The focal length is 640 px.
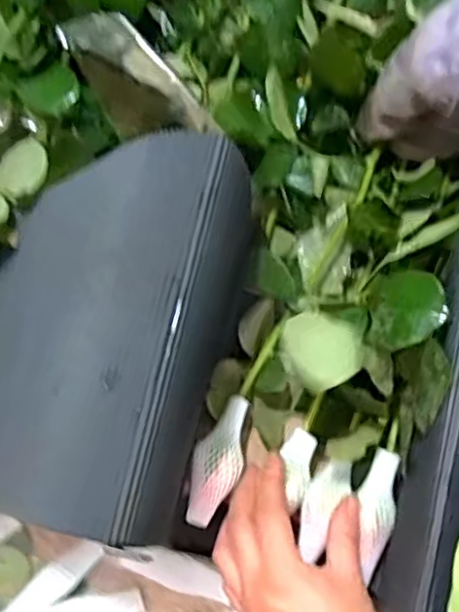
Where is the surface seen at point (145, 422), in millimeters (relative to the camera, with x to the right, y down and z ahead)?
(-39, 57, 306)

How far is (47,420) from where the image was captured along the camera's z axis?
339mm

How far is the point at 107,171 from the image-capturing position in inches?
14.83

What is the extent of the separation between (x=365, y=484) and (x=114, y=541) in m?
0.176

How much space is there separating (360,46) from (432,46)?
0.317ft

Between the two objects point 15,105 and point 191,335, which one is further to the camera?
point 15,105

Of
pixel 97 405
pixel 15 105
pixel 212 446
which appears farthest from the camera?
pixel 15 105

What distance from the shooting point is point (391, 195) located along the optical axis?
47.7 cm

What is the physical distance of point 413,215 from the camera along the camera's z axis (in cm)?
44.2

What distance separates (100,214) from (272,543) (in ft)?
0.675

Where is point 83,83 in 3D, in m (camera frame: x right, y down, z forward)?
(-0.111, -0.168, 0.551)

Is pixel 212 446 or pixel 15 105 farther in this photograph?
pixel 15 105

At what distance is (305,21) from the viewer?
50.8cm

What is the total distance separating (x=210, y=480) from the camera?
1.285 feet

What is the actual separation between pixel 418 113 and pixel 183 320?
0.748 feet

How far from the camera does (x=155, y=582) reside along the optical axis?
459mm

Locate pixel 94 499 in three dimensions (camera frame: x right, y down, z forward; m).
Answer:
(-0.061, 0.090, 0.291)

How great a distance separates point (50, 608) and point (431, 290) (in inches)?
13.66

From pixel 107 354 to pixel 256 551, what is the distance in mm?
144

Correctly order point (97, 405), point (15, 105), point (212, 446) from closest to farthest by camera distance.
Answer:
1. point (97, 405)
2. point (212, 446)
3. point (15, 105)

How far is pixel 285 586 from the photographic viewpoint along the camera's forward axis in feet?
1.111

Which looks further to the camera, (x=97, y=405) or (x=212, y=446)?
(x=212, y=446)

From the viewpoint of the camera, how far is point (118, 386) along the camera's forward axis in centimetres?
31.2
